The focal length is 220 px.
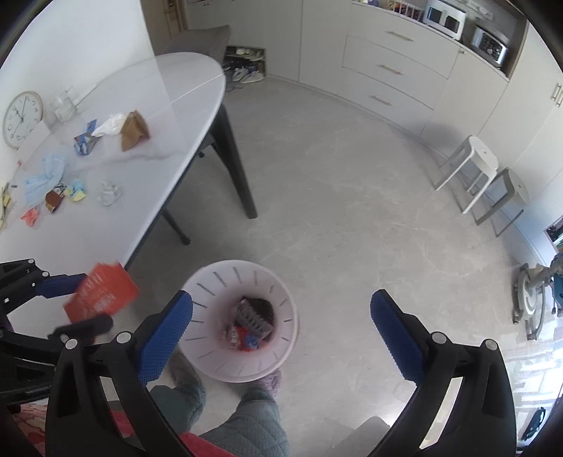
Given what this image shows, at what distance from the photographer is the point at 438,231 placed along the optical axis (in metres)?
1.05

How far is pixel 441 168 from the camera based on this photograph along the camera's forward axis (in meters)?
1.28

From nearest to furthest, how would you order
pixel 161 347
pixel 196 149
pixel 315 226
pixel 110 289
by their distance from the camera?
pixel 161 347, pixel 110 289, pixel 196 149, pixel 315 226

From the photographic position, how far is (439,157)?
1329 mm

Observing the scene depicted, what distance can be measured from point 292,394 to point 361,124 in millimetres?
1775

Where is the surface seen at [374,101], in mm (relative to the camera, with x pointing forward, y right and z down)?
(1395, 750, -1041)

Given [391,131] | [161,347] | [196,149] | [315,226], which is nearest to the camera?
[161,347]

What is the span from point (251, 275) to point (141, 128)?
0.38 metres

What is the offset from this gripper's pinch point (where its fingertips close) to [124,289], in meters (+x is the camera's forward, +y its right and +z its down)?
(0.003, -0.124, 0.009)

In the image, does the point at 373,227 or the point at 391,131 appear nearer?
the point at 373,227

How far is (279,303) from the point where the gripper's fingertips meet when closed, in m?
0.41

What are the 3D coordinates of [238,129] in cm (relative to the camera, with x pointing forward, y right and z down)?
(139.9, -30.2, -72.6)

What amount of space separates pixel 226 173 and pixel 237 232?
1.312 feet

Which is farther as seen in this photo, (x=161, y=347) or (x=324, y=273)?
(x=324, y=273)

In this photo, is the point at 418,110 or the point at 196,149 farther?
the point at 418,110

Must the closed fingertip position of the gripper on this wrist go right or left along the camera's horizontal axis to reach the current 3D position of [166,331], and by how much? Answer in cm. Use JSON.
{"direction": "left", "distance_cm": 5.0}

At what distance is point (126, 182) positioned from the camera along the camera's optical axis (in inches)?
10.05

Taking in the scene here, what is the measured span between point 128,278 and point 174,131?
264 mm

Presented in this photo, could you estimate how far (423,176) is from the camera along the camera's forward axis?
1231 mm

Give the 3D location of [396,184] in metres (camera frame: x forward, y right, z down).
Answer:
(1.193, 0.720, -0.291)

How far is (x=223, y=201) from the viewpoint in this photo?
3.668 feet

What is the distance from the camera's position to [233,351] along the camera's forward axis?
511 mm

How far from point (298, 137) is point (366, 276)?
0.97m

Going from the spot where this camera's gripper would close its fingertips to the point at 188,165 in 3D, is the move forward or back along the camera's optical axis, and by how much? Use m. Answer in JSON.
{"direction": "forward", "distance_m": 0.146}

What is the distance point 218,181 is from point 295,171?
445 mm

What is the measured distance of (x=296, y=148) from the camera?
1.31 meters

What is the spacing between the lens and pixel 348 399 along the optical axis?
0.70m
